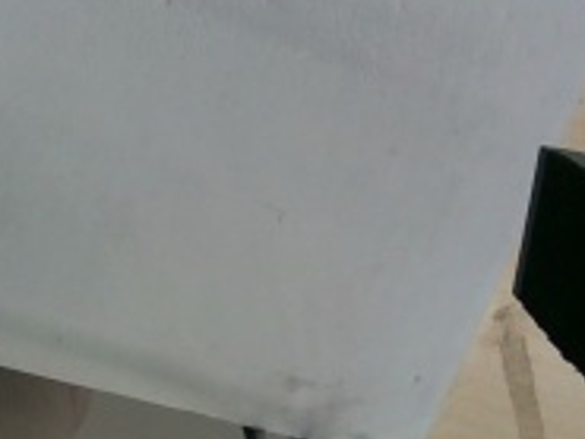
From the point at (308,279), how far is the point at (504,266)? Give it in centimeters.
About 8.6 centimeters
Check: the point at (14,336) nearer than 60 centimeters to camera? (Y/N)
Y
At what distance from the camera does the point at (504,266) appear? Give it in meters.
About 0.322 meters
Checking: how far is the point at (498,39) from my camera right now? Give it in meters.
About 0.291 meters
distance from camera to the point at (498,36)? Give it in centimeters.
About 29.1 centimeters
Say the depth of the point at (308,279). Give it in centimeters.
About 30.4 centimeters
